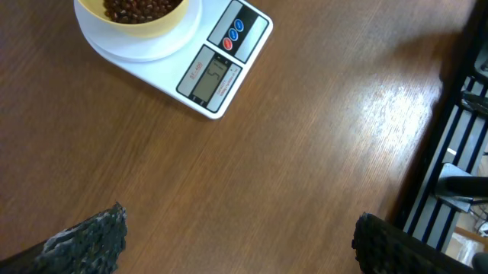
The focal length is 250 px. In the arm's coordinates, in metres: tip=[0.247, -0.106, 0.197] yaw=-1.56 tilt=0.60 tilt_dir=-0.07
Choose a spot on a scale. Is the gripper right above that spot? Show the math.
Scale: pixel (194, 62)
Going straight down, the gripper lands at: (233, 189)
Offset right in the image: about -0.049 m
Offset up in the image: about 0.151 m
Image right, in the arm's axes = (cos(yaw), sin(yaw)) = (cos(-1.56), sin(-1.56)) = (0.011, -1.000)
Image up, in the arm's axes = (-sin(yaw), cos(yaw)) = (1.000, 0.011)
Move = offset right * image right + offset up * image up = -0.049 * (0.011, -1.000) + 0.151 * (1.000, 0.011) = (0.150, 0.051) m
Goal = tip + move = (0.247, -0.106) + (0.150, 0.051) = (0.397, -0.055) m
Distance to move = sqrt(0.150^2 + 0.051^2) = 0.158 m
Lined up (within 0.02 m)? 0.158 >= 0.02, so no
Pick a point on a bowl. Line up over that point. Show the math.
Bowl: pixel (153, 29)
Going straight down, the gripper lands at: (233, 189)
Offset right in the image: about -0.085 m
Offset up in the image: about 0.164 m
Image right, in the arm's axes = (cos(yaw), sin(yaw)) = (cos(-1.56), sin(-1.56)) = (0.011, -1.000)
Image up, in the arm's axes = (-sin(yaw), cos(yaw)) = (1.000, 0.011)
Move = offset right * image right + offset up * image up = -0.085 * (0.011, -1.000) + 0.164 * (1.000, 0.011) = (0.163, 0.087) m
Goal = tip + move = (0.247, -0.106) + (0.163, 0.087) = (0.410, -0.019) m
Distance to move = sqrt(0.163^2 + 0.087^2) = 0.185 m
Lined up before the move (within 0.02 m)? 0.185 >= 0.02, so no
